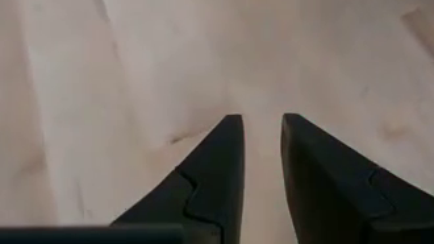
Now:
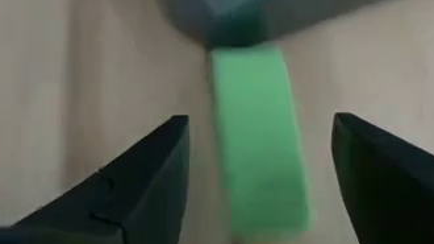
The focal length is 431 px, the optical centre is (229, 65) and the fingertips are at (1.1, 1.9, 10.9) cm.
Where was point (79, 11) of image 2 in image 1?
[419, 31]
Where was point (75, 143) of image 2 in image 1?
out of view
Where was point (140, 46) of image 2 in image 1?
out of view
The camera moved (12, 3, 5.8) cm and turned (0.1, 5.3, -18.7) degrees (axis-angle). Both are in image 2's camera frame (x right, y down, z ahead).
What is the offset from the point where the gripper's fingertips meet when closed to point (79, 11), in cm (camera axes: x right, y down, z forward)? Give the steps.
Same point in image 1: (419, 31)
Lens distortion: small
With the camera's turn undone = (419, 31) rotated by (-0.1, -5.3, 18.7) degrees = (374, 87)
Shift in x = 374 - 79 = 295 px
Pixels from centre = 374 - 229 = 145 px
Depth = (focal length * move right - pixels from centre * move ahead) / shift = (431 * 12 - 145 * 5.8) / 295 = (5172 - 841) / 295 = 4331 / 295 = 14.7 cm
Right of the camera = (x - centre x) * depth / focal length = (79 - 229) * 14.7 / 431 = -5.1 cm
Down from the camera = (y - centre y) * depth / focal length = (11 - 65) * 14.7 / 431 = -1.8 cm
From the fingertips = (right, down, depth) - fingertips = (-5.1, -1.8, 14.7) - (1.1, 1.9, 10.9) = (-6.2, -3.7, 3.8) cm
Between the fingers? no
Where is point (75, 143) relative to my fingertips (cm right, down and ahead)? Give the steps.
Same point in image 1: out of view, so can't triangulate
Depth ~ 12.2 cm
Right of the camera = (x - centre x) * depth / focal length = (75 - 229) * 12.2 / 431 = -4.4 cm
Down from the camera = (y - centre y) * depth / focal length = (143 - 65) * 12.2 / 431 = 2.2 cm
From the fingertips = (right, down, depth) - fingertips = (-4.4, 2.2, 12.2) - (1.1, 1.9, 10.9) = (-5.5, 0.3, 1.3) cm
Between the fingers? no
